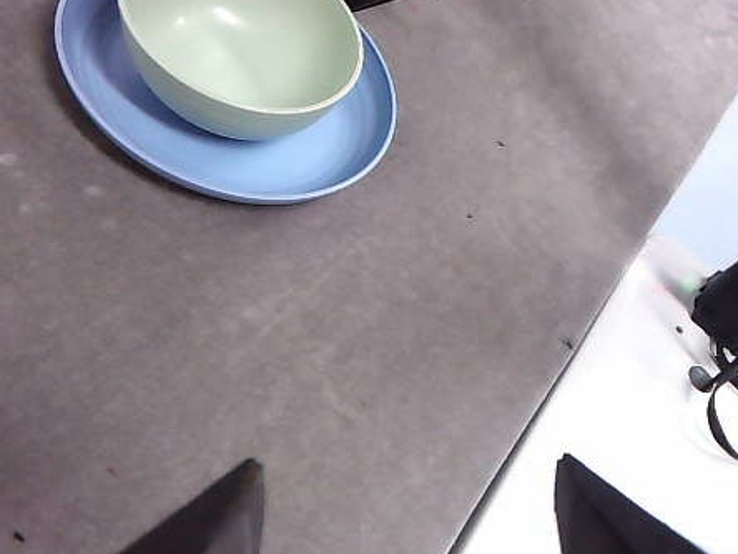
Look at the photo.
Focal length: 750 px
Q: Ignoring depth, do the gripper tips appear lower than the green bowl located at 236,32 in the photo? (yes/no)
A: yes
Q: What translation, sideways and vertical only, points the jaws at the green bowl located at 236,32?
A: 0.114m left, 0.060m up
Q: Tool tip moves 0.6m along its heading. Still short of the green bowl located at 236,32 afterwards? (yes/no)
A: no
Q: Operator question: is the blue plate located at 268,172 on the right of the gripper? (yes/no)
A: no
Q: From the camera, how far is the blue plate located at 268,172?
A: 0.448m
